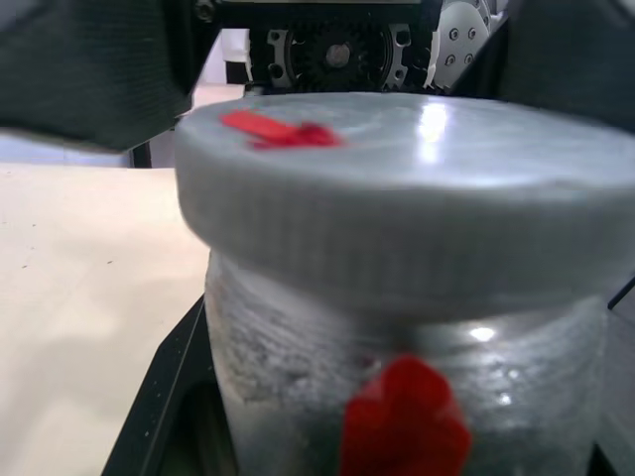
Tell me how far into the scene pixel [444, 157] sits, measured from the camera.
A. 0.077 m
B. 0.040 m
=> A
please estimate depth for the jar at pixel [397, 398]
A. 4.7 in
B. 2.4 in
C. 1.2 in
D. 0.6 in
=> B
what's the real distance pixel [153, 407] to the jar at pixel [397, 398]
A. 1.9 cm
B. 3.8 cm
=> B
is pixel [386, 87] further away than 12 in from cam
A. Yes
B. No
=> B
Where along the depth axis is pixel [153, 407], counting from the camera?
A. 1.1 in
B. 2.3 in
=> B
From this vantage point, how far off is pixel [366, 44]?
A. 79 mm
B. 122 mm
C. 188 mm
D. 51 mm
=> B
